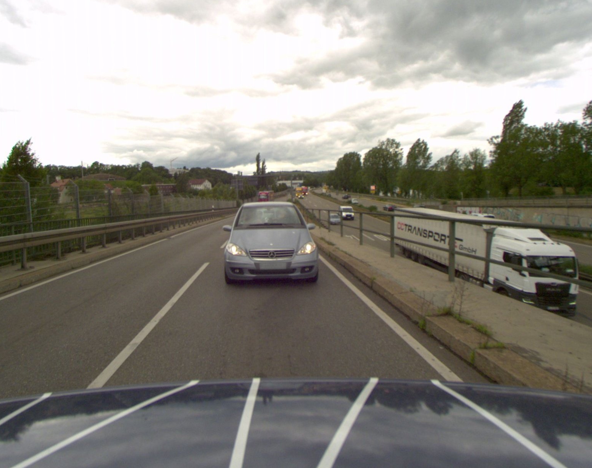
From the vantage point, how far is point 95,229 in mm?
10245

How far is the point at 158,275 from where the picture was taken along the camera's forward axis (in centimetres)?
809

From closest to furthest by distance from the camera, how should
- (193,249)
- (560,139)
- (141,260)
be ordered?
1. (141,260)
2. (193,249)
3. (560,139)

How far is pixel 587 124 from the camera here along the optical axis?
5291 cm

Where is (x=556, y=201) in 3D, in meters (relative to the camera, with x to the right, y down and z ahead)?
(35.86, -4.79, 53.32)

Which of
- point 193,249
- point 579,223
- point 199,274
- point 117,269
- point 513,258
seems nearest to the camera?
point 199,274

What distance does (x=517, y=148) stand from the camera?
5700 centimetres

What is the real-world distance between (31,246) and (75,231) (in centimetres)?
345

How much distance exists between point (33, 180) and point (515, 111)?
3266 inches

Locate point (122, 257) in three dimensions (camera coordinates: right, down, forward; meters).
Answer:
(-5.74, 0.77, 10.86)

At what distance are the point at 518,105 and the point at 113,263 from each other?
8287 cm

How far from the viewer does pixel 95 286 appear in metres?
6.93

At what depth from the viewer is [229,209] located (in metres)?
46.3

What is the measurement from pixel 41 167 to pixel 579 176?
75.6 metres

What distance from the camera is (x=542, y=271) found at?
19.0 metres

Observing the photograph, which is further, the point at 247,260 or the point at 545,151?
the point at 545,151

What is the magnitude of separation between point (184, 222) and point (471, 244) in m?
18.7

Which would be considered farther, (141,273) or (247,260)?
(141,273)

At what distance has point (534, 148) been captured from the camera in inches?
2177

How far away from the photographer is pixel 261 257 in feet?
20.2

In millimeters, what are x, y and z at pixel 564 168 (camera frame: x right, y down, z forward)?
(37537, -9553, 53960)

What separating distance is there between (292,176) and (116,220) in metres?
58.1

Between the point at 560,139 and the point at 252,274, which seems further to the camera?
the point at 560,139
